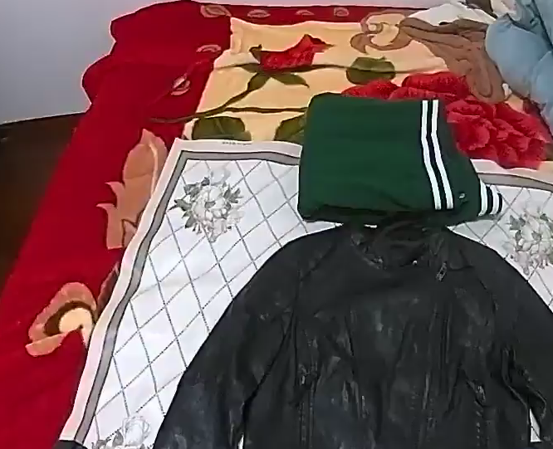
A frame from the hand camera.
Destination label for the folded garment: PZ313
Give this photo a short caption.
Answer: Clothes laid out on a floral blanket
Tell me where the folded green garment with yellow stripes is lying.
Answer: The stripes on the folded green garment are white, not yellow, and it lies just above the black jacket.
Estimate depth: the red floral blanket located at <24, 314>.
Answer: 0.833 m
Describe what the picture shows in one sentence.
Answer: A black leather-look jacket and a folded green garment with white stripes lie on a white diamond-patterned cloth, over a red floral blanket on what looks like a bed.
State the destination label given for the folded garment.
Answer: PZ313
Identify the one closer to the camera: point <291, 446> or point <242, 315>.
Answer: point <291, 446>
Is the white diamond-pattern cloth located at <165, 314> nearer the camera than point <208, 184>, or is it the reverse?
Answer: the white diamond-pattern cloth located at <165, 314>
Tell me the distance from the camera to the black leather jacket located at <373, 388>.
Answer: 0.677 m
